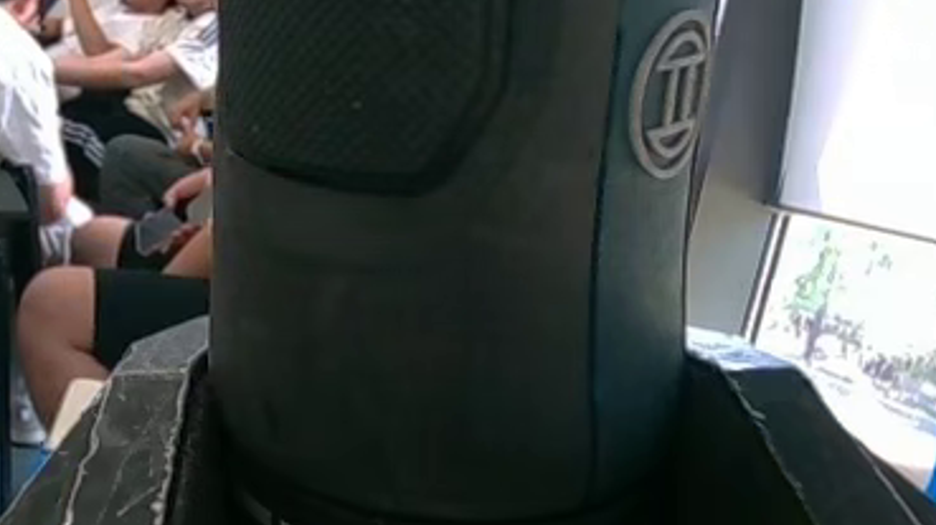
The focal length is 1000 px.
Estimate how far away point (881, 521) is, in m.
0.063
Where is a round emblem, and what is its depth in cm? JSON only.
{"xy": [673, 74], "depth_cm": 6.6}
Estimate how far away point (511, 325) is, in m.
0.068
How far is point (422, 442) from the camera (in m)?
0.071
